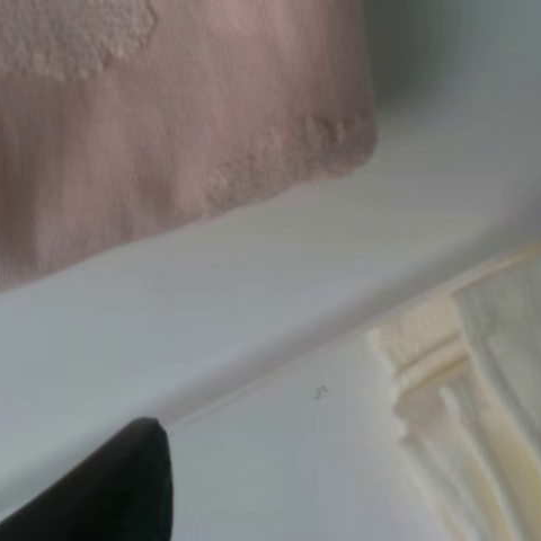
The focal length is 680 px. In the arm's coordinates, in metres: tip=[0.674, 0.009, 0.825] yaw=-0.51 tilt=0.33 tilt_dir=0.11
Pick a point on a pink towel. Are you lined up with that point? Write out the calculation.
Pink towel: pixel (150, 117)
Going straight down, the gripper lands at: (295, 318)
Error right in the picture ≈ -0.035 m
Error up in the picture ≈ 0.057 m
Picture right, in the arm's axes = (cos(yaw), sin(yaw)) = (cos(-0.51), sin(-0.51)) = (0.873, -0.488)
Picture up, in the arm's axes = (-sin(yaw), cos(yaw)) = (0.488, 0.873)
Move = error right · picture right + error up · picture up = -0.035 · (0.873, -0.488) + 0.057 · (0.488, 0.873) = (-0.003, 0.067) m
New position = tip + move = (0.674, 0.009) + (-0.003, 0.067) = (0.671, 0.076) m
Length of the move = √((-0.003)² + 0.067²) = 0.067 m
Lined up (within 0.02 m)? 0.067 ≥ 0.02, so no
